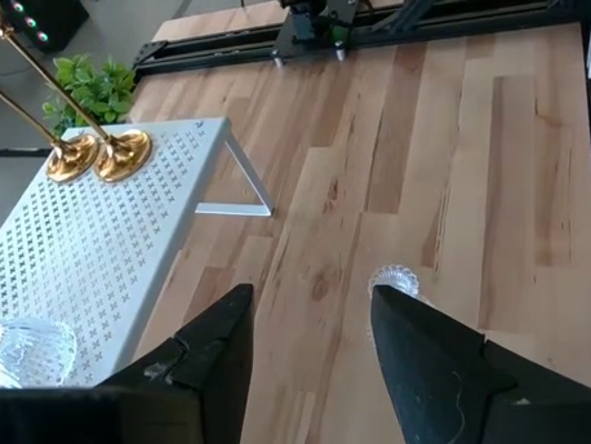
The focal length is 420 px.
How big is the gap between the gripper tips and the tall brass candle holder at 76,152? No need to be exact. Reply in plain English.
The straight-line distance between the gripper tips and the tall brass candle holder at 76,152 is 17 in.

